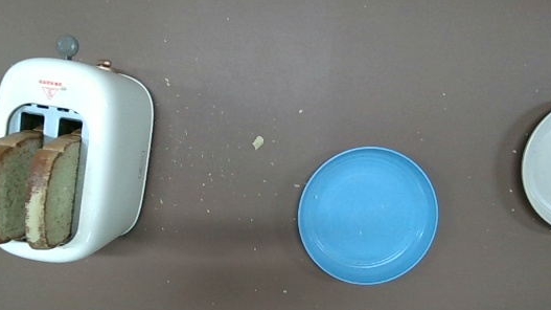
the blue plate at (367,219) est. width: 19.7 centimeters
